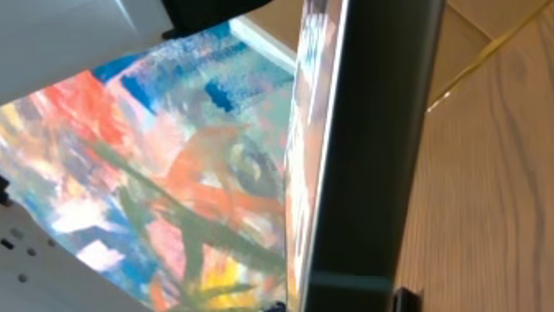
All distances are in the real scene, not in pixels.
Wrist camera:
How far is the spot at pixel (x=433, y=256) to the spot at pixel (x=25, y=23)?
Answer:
~18.4 inches
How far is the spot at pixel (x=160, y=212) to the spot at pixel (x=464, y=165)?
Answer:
~29.3 inches
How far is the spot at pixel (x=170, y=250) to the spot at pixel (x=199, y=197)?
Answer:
~8.2 inches
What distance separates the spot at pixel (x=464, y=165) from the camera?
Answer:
Roughly 24.6 inches.
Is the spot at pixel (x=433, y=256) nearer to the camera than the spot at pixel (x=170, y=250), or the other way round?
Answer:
The spot at pixel (x=433, y=256) is the nearer one.
